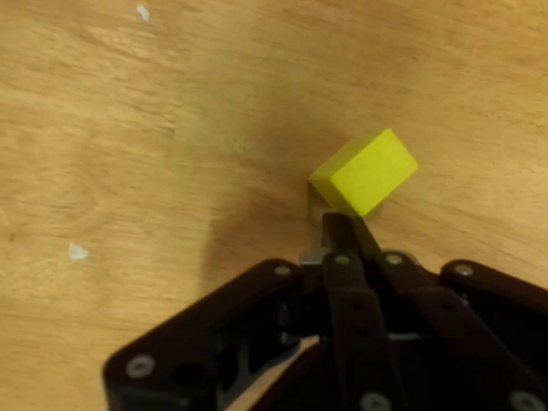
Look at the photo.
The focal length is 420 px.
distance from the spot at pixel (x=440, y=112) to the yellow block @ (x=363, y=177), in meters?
Approximately 0.062 meters.
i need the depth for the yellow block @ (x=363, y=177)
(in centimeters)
Approximately 15.0 centimeters.
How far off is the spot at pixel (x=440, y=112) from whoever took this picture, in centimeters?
Approximately 18.4 centimeters.
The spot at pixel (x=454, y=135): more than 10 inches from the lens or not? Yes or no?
No.
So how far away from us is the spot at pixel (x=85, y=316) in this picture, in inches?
Approximately 6.7 inches.
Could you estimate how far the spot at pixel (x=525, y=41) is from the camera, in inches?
Approximately 7.3 inches.
